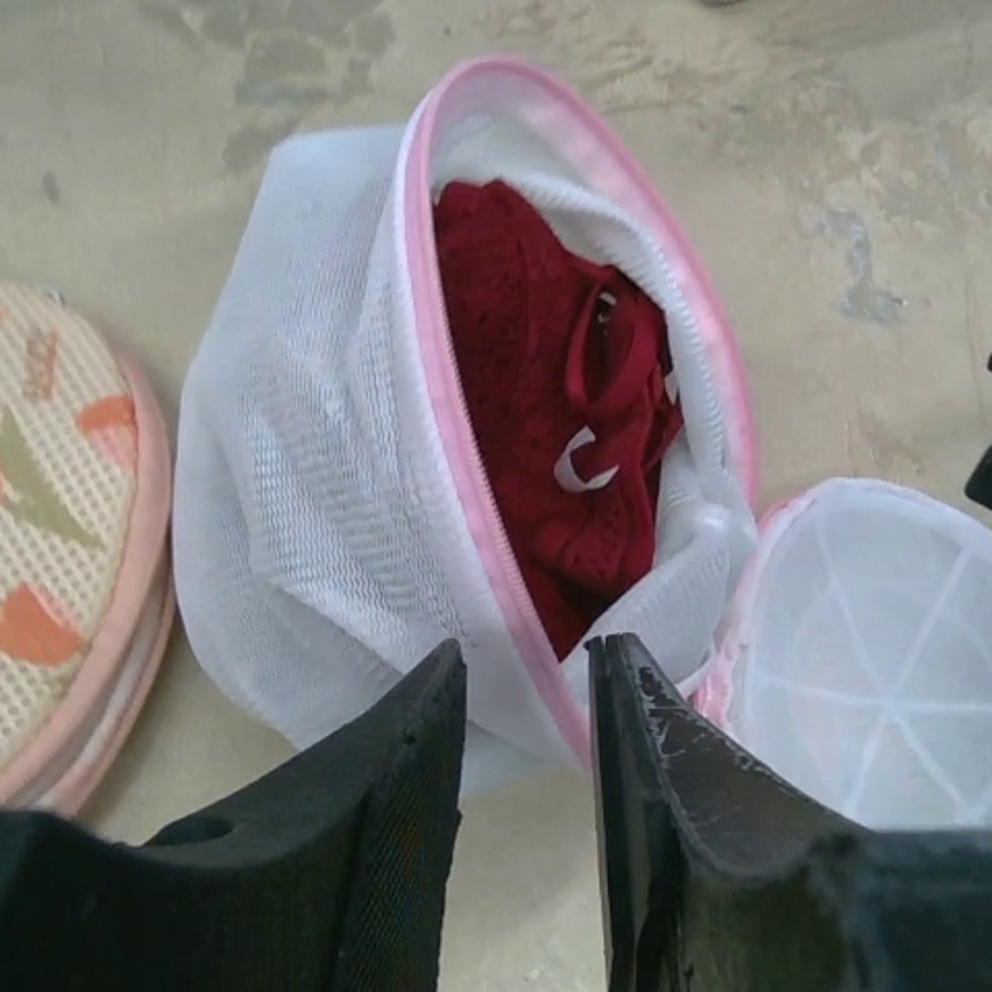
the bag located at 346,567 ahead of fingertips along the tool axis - 23 mm
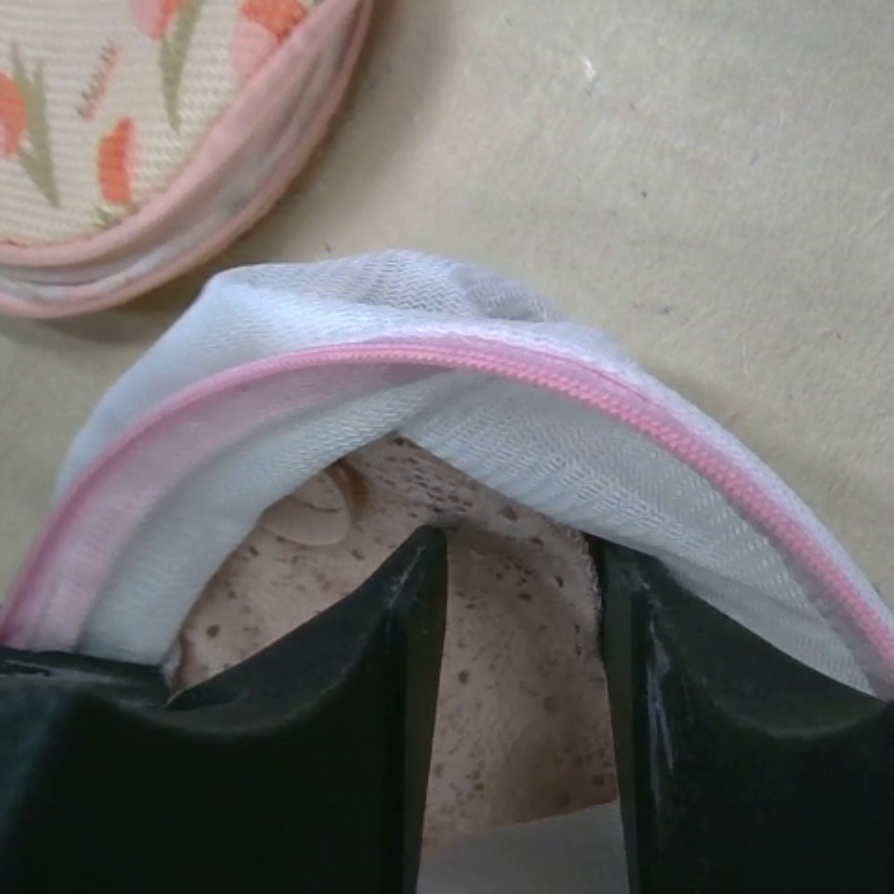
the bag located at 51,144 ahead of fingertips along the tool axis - 117 mm
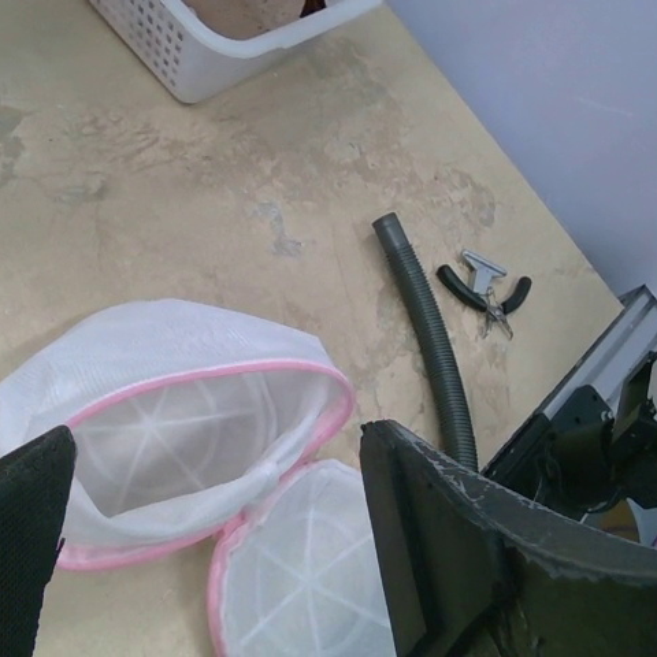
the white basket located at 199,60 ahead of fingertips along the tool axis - 368 mm
